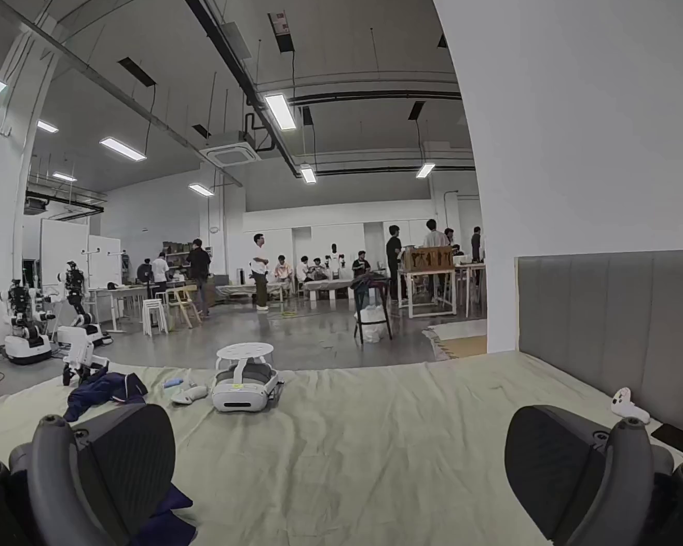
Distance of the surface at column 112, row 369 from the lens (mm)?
1002 mm.
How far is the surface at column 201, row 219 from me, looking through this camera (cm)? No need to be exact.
The camera is 759 cm from the surface at column 201, row 219.
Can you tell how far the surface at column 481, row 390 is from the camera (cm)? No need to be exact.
Somewhere near 75 cm.
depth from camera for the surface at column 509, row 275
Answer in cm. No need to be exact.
126 cm, roughly.
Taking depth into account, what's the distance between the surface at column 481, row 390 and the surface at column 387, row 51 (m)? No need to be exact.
Around 6.37 m, point to point.
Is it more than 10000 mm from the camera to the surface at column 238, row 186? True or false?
False
